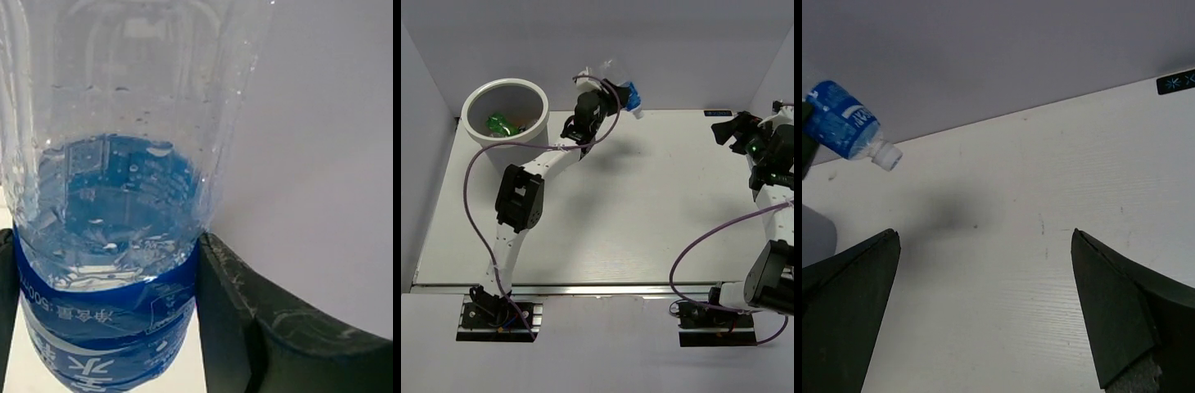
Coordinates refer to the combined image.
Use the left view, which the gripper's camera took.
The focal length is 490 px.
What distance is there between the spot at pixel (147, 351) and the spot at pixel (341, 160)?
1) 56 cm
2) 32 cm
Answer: 1
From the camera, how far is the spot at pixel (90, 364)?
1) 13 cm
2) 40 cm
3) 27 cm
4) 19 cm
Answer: 1
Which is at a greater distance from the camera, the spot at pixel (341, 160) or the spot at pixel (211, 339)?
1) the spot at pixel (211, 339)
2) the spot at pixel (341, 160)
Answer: 2
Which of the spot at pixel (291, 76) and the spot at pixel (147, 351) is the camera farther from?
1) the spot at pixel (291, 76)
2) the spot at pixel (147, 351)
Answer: 1
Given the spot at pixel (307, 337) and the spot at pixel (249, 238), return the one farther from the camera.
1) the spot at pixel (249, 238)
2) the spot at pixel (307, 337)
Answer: 1
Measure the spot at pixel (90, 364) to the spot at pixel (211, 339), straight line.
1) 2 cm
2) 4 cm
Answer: 2
